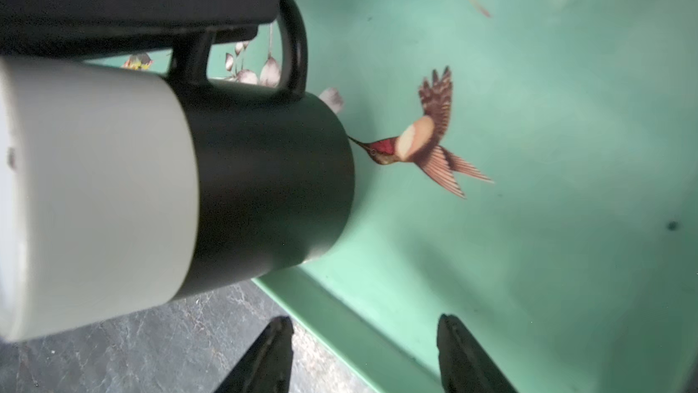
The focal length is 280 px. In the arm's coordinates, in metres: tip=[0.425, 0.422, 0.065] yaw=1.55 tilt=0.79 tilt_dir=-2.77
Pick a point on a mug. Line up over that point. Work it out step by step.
Mug: pixel (145, 189)
Spot straight below the gripper: (396, 303)
Offset right in the picture ~ -0.039 m
Offset up in the picture ~ 0.038 m
Picture right, in the arm's axes = (cos(yaw), sin(yaw)) = (cos(1.55), sin(1.55)) = (0.021, 1.000)
Picture up, in the arm's axes = (-sin(yaw), cos(yaw)) = (-1.000, 0.021)
Move = offset right * picture right + offset up * picture up = -0.039 * (0.021, 1.000) + 0.038 * (-1.000, 0.021) = (-0.039, -0.038) m
Goal = tip + move = (0.425, 0.422) + (-0.039, -0.038) = (0.386, 0.384) m
Length of the move = sqrt((-0.039)**2 + (-0.038)**2) = 0.054 m
Already lined up (within 0.02 m)? 0.054 >= 0.02, so no
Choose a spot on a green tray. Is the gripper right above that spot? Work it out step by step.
Green tray: pixel (581, 180)
Spot straight below the gripper: (396, 303)
Offset right in the picture ~ 0.082 m
Offset up in the picture ~ 0.050 m
Picture right, in the arm's axes = (cos(yaw), sin(yaw)) = (cos(1.55), sin(1.55)) = (0.021, 1.000)
Picture up, in the arm's axes = (-sin(yaw), cos(yaw)) = (-1.000, 0.021)
Move = offset right * picture right + offset up * picture up = 0.082 * (0.021, 1.000) + 0.050 * (-1.000, 0.021) = (-0.048, 0.083) m
Goal = tip + move = (0.425, 0.422) + (-0.048, 0.083) = (0.377, 0.505) m
Length of the move = sqrt((-0.048)**2 + 0.083**2) = 0.096 m
Lined up (within 0.02 m)? 0.096 >= 0.02, so no
